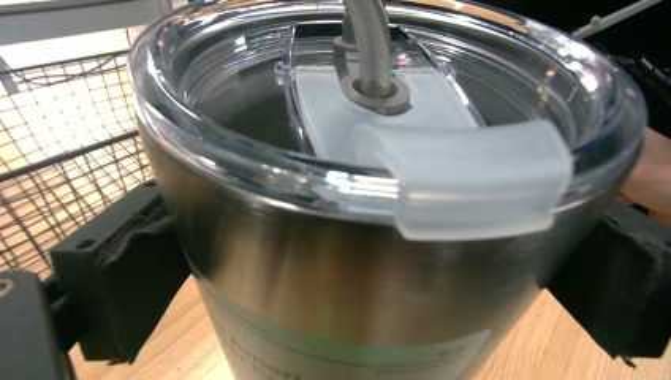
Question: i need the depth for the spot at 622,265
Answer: 6.4cm

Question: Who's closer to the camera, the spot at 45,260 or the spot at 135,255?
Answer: the spot at 135,255

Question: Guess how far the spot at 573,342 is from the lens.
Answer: 20.8cm

